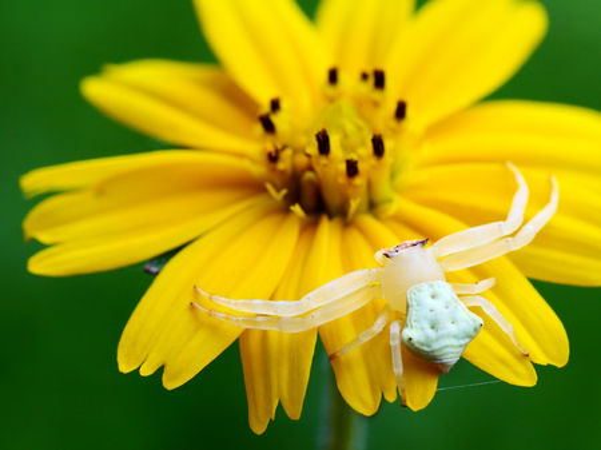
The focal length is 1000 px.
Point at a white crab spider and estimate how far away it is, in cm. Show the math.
Pixel: (409, 291)
Endpoints: (201, 310), (553, 214)
Span in pixels = √((553 − 201)² + (310 − 214)²) = 365 px
Actual span ≈ 1.4 cm
Depth = focal length × actual span ÷ span in pixels = 1000 × 1.4 ÷ 365 = 3.8 cm
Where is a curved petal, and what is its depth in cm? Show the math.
Pixel: (139, 214)
Endpoints: (30, 262), (251, 179)
Span in pixels = √((251 − 30)² + (262 − 179)²) = 236 px
Actual span ≈ 1.0 cm
Depth = focal length × actual span ÷ span in pixels = 1000 × 1.0 ÷ 236 = 4.2 cm
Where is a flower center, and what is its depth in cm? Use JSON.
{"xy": [337, 147], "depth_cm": 4.3}
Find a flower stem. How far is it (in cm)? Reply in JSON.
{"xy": [341, 422], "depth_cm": 4.3}
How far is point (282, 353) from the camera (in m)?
0.038
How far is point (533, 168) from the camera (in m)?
0.045
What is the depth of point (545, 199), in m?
0.043
